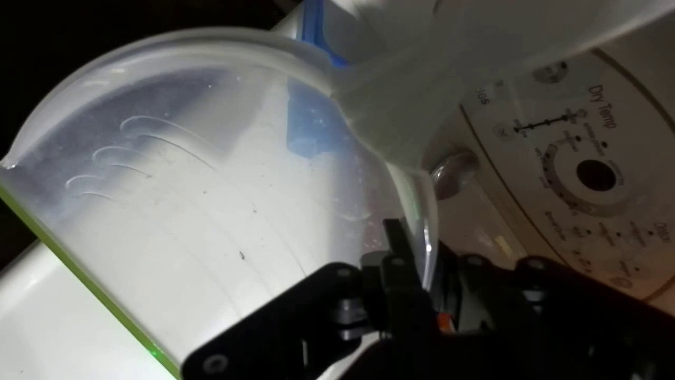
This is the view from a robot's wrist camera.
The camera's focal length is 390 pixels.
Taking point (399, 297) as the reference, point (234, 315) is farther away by 0.137 m.
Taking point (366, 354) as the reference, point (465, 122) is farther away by 0.243 m.
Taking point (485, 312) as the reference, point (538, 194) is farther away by 0.251 m.
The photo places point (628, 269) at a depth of 0.348 m.
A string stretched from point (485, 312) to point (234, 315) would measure 0.179 m.
